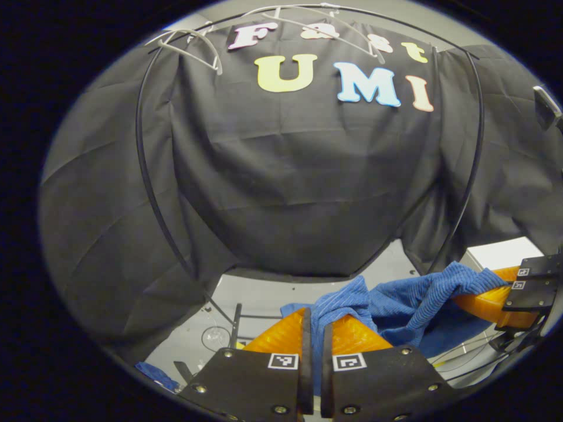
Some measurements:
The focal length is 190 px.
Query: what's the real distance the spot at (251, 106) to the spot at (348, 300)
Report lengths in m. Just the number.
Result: 0.924
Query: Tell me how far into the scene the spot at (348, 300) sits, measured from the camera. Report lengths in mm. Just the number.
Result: 114
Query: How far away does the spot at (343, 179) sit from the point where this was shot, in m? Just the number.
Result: 0.843
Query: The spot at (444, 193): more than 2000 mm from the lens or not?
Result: no
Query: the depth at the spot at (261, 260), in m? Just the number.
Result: 1.034
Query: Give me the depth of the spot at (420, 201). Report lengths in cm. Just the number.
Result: 99.9
